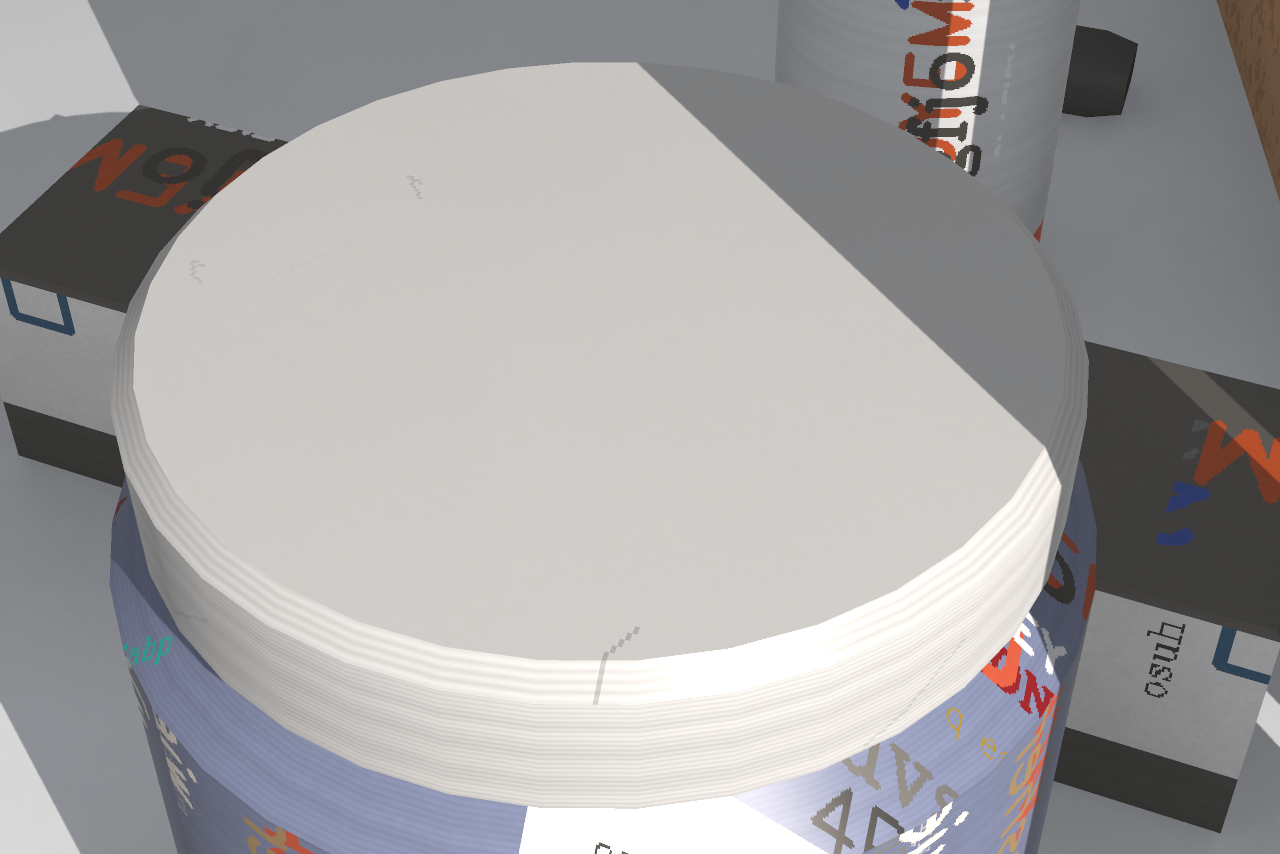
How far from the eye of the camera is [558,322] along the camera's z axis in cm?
15.5

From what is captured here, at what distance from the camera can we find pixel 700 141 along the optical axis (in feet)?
0.57

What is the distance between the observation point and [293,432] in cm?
14.6

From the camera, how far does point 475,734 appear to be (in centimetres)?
13.3

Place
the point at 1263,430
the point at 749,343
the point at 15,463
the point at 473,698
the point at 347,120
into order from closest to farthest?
the point at 473,698, the point at 749,343, the point at 347,120, the point at 1263,430, the point at 15,463

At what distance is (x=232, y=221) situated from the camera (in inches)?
6.48

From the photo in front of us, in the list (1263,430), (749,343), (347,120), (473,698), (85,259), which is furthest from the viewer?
(85,259)

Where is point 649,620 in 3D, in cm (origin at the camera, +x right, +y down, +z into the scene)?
(0.1, 1.3, 13.2)

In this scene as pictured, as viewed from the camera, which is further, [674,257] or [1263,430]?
[1263,430]

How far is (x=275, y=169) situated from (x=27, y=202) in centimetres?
20.2

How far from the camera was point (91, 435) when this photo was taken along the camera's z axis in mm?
296

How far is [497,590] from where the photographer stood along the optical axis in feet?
0.44

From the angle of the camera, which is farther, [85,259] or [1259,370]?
[1259,370]

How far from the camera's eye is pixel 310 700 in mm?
138

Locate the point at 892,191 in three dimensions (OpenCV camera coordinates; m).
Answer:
(0.021, -0.020, 0.168)

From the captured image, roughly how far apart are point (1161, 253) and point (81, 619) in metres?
0.19

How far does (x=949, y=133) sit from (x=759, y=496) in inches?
6.61

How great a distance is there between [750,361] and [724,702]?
0.03 m

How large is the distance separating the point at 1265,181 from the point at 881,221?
21.7 centimetres

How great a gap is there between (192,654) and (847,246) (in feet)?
0.20

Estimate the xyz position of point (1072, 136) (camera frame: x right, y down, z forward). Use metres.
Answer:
(0.079, -0.053, 0.370)

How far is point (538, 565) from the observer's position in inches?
5.36

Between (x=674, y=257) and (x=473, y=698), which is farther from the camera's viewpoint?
(x=674, y=257)
